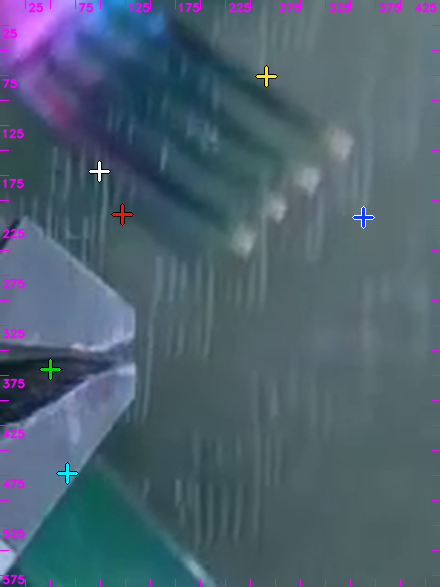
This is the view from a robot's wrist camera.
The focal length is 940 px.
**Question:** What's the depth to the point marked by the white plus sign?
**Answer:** Approx. 5.9 inches

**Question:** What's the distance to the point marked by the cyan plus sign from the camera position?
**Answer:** Approx. 3.4 inches

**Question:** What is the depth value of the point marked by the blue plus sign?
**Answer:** Approx. 5.9 inches

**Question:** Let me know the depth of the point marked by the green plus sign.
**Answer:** Approx. 3.6 inches

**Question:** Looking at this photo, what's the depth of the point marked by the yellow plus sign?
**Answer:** Approx. 6.1 inches

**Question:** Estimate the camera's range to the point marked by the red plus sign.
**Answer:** Approx. 5.8 inches

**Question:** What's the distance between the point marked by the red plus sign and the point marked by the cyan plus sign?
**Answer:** Approx. 2.7 inches

